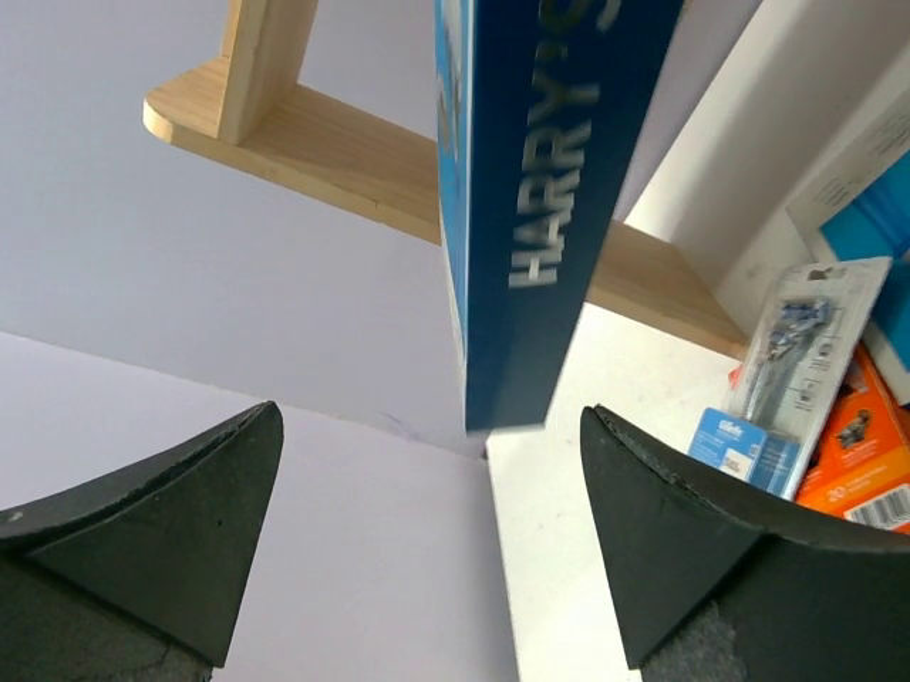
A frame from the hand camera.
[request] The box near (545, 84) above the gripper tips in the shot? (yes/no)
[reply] yes
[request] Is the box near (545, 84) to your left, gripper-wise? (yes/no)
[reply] no
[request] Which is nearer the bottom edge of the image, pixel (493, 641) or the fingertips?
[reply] pixel (493, 641)
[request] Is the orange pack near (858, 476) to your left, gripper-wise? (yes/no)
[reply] no
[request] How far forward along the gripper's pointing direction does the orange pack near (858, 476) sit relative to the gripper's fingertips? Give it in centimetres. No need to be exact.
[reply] approximately 5 cm
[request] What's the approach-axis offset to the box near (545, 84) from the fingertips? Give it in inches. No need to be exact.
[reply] approximately 1 in
